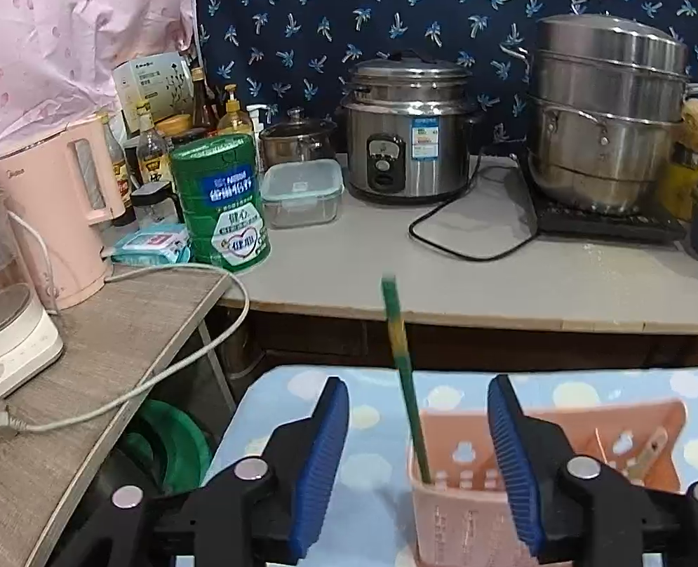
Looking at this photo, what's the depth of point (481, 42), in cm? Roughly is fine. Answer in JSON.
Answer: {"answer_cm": 83}
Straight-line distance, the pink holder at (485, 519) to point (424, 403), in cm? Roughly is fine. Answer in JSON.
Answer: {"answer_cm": 23}
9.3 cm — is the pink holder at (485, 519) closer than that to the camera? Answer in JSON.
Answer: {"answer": false}
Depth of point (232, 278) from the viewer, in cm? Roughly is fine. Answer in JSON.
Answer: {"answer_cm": 62}
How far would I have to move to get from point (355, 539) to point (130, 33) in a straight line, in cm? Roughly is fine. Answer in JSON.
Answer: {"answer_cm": 105}
